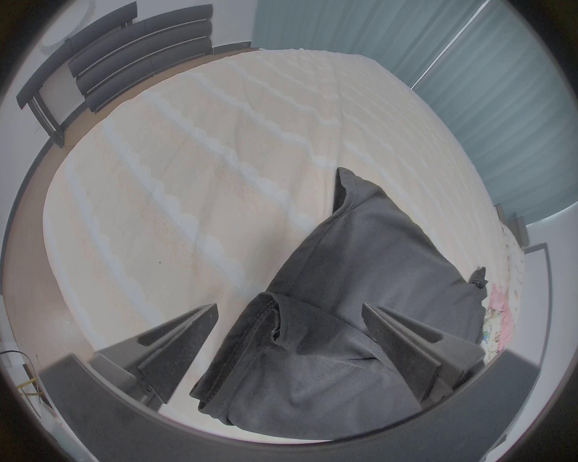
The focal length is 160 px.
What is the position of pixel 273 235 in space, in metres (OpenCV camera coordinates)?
(-0.013, 0.003, 0.139)

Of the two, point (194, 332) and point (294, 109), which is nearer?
point (194, 332)

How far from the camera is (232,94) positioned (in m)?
0.18

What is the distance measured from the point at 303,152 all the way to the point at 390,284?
176 millimetres

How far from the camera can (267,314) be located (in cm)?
11.4

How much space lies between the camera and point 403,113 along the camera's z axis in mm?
321

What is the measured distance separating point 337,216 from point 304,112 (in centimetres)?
17.5

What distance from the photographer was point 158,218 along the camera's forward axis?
11.6cm

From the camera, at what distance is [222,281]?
11.8 centimetres

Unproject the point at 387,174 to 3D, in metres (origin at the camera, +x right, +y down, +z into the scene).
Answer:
(0.149, -0.086, 0.203)

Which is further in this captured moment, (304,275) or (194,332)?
(304,275)

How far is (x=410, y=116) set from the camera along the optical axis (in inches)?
13.18

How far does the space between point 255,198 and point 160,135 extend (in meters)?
0.15

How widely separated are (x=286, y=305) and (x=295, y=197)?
0.325 feet

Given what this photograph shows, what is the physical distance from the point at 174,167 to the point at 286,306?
0.17 meters

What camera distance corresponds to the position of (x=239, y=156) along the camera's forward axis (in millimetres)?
153

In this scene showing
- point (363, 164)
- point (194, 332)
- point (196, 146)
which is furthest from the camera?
point (363, 164)

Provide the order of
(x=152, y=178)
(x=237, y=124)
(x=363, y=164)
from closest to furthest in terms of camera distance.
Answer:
(x=152, y=178)
(x=237, y=124)
(x=363, y=164)

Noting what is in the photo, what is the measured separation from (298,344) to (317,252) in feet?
0.25

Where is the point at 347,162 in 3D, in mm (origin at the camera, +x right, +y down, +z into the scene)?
(77, -88, 186)

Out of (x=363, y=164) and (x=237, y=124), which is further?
(x=363, y=164)

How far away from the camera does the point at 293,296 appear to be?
119 millimetres

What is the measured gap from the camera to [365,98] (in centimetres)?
27.4
